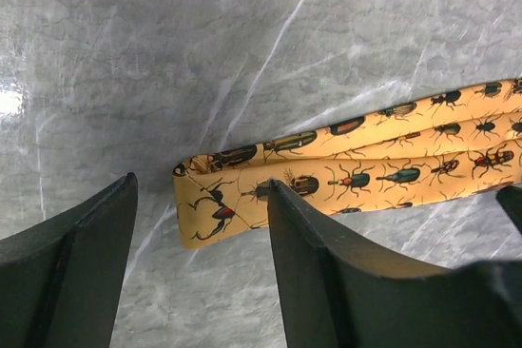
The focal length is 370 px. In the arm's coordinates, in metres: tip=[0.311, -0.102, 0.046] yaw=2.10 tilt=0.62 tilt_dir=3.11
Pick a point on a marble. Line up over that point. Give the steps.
Marble: pixel (96, 47)
Spot straight below the gripper: (178, 152)
Gap right in the image ~ -0.034 m
Gap up in the image ~ 0.051 m
Image right, in the arm's axes = (cos(yaw), sin(yaw)) = (cos(2.10), sin(2.10)) = (-0.505, 0.863)
Image up, in the arm's axes = (-sin(yaw), cos(yaw)) = (-0.863, -0.505)
Move = gap right * image right + gap up * image up = -0.034 * (-0.505, 0.863) + 0.051 * (-0.863, -0.505) = (-0.027, -0.055) m
New position = tip + move = (0.311, -0.102) + (-0.027, -0.055) = (0.284, -0.157) m
Length of the move = sqrt((-0.027)**2 + (-0.055)**2) = 0.061 m
Already lined up (within 0.02 m)? 0.061 >= 0.02, so no
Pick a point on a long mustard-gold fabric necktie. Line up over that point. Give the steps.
Long mustard-gold fabric necktie: pixel (449, 145)
Spot straight below the gripper: (178, 152)
Gap right in the image ~ 0.169 m
Gap up in the image ~ -0.013 m
Image right, in the arm's axes = (cos(yaw), sin(yaw)) = (cos(2.10), sin(2.10)) = (-0.505, 0.863)
Image up, in the arm's axes = (-sin(yaw), cos(yaw)) = (-0.863, -0.505)
Move = gap right * image right + gap up * image up = 0.169 * (-0.505, 0.863) + (-0.013) * (-0.863, -0.505) = (-0.074, 0.152) m
New position = tip + move = (0.311, -0.102) + (-0.074, 0.152) = (0.237, 0.050) m
Length of the move = sqrt((-0.074)**2 + 0.152**2) = 0.169 m
Already lined up (within 0.02 m)? 0.169 >= 0.02, so no
